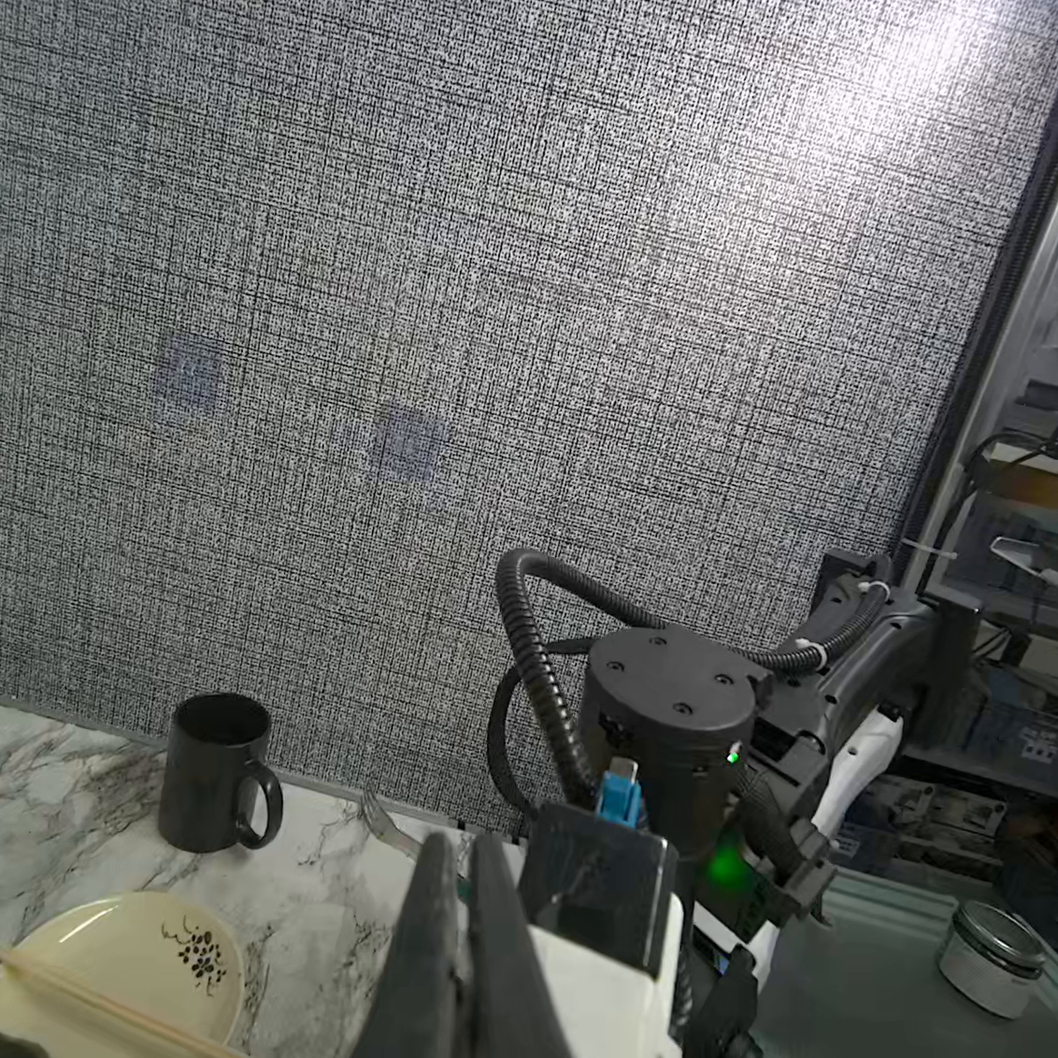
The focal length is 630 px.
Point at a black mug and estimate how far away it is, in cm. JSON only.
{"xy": [218, 767], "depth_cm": 50.0}
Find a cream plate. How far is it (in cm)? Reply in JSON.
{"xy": [150, 947], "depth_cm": 42.2}
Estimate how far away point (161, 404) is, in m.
0.641
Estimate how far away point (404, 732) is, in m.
0.689
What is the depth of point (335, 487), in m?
0.647
